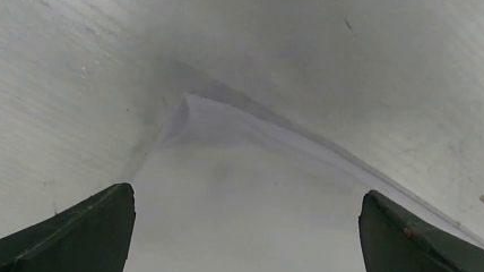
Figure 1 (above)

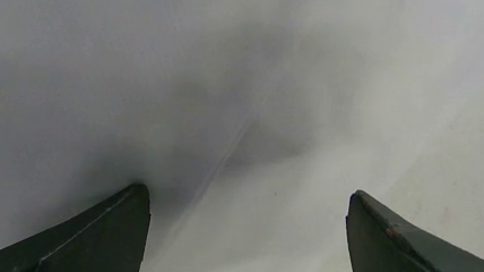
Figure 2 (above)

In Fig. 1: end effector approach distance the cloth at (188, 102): 3.9 cm
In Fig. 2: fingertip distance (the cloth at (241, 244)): 4.3 cm
